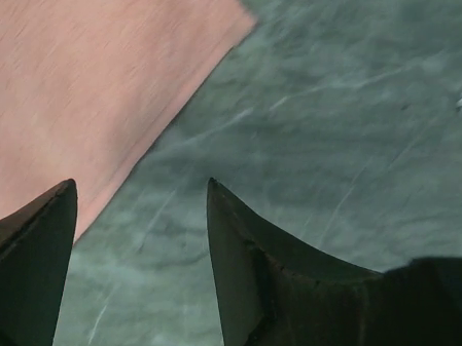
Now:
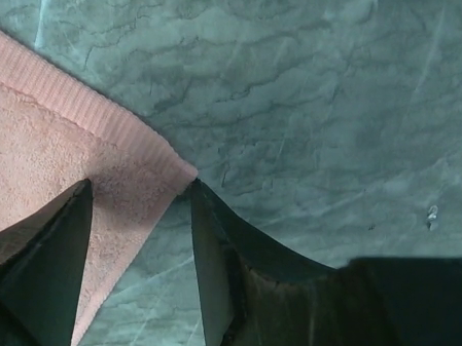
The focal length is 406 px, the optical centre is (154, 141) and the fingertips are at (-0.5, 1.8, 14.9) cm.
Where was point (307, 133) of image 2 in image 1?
[359, 0]
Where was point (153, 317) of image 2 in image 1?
[184, 185]
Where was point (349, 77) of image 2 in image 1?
out of view
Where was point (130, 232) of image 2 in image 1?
[178, 86]
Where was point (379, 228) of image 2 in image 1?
[411, 109]
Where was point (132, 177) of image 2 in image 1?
[193, 24]
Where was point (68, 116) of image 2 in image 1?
out of view
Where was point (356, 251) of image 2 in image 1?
[388, 131]
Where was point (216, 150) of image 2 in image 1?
[274, 7]
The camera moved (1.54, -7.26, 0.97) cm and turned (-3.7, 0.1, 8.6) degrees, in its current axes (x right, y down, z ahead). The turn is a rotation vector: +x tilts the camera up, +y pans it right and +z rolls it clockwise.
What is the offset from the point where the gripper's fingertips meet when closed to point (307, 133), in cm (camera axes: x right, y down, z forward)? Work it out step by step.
In image 1: (359, 0)
Lens distortion: small
Without the rotation = (359, 0) rotated by (3.7, -0.1, -8.6) degrees = (338, -60)
Disparity in y = -60 - 133 = -193 px
Pixels from centre = -60 - 141 = -201 px
Depth = (focal length * move down - pixels from centre * move ahead) / disparity = (406 * (-7.26) - (-201) * 0.97) / (-193) = (-2947.56 - (-194.97)) / (-193) = -2752.59 / (-193) = 14.3 cm
Right of the camera = (x - centre x) * depth / focal length = (307 - 154) * 14.3 / 406 = 5.4 cm
Down from the camera = (y - centre y) * depth / focal length = (133 - 141) * 14.3 / 406 = -0.3 cm
From the fingertips = (right, down, depth) - fingertips = (5.4, -0.3, 14.3) - (-0.5, 1.8, 14.9) = (5.9, -2.1, -0.6) cm
Between the fingers? no
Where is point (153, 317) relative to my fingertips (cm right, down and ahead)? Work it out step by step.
In image 1: (184, 185)
Lens distortion: small
Without the rotation = (184, 185) rotated by (3.7, -0.1, -8.6) degrees = (187, 154)
Disparity in y = 154 - 317 = -163 px
Pixels from centre = 154 - 141 = 13 px
Depth = (focal length * move down - pixels from centre * move ahead) / disparity = (406 * (-7.26) - 13 * 0.97) / (-163) = (-2947.56 - 12.61) / (-163) = -2960.17 / (-163) = 18.2 cm
Right of the camera = (x - centre x) * depth / focal length = (153 - 154) * 18.2 / 406 = 0.0 cm
Down from the camera = (y - centre y) * depth / focal length = (317 - 141) * 18.2 / 406 = 7.9 cm
From the fingertips = (right, down, depth) - fingertips = (0.0, 7.9, 18.2) - (-0.5, 1.8, 14.9) = (0.5, 6.1, 3.3) cm
Between the fingers? no
